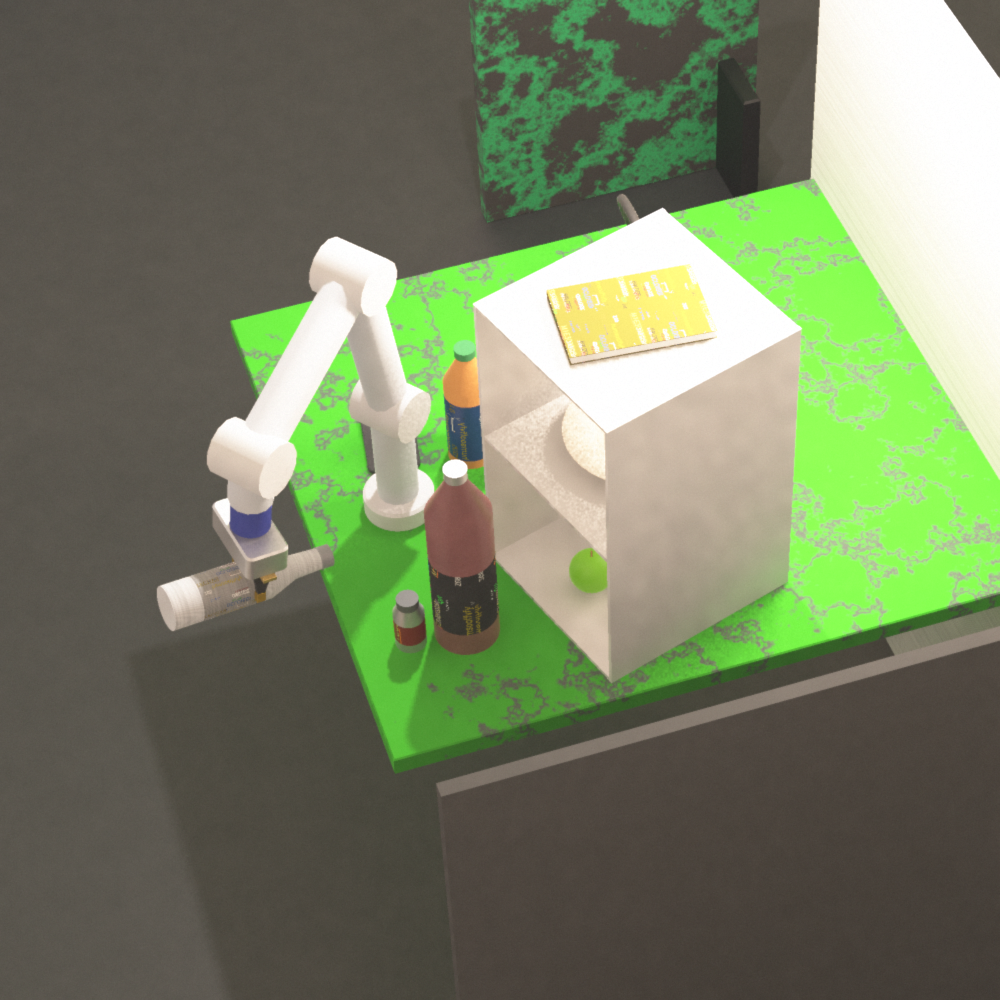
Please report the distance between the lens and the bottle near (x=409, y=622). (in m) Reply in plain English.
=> About 3.66m.
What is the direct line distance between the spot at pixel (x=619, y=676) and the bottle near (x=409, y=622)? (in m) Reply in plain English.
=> Roughly 0.28m in a straight line.
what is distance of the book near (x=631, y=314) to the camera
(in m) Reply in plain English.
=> That's 3.43m.
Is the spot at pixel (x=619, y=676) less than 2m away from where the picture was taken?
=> no
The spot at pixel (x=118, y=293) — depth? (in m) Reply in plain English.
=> The camera is 5.21m from the spot at pixel (x=118, y=293).
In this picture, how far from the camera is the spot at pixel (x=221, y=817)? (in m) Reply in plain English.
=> The depth is 4.37m.
